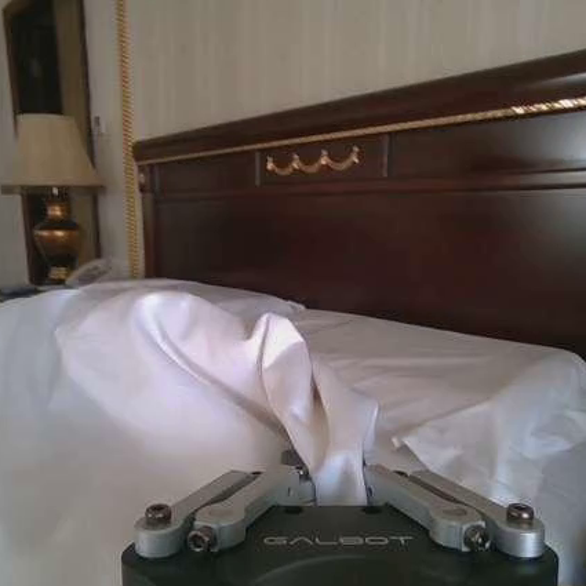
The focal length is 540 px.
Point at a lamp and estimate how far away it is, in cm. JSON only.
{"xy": [53, 164], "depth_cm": 225.4}
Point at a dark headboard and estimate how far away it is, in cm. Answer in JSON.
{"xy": [545, 200], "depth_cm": 102.0}
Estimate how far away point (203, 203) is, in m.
1.853
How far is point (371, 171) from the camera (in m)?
1.302
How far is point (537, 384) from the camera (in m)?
0.789
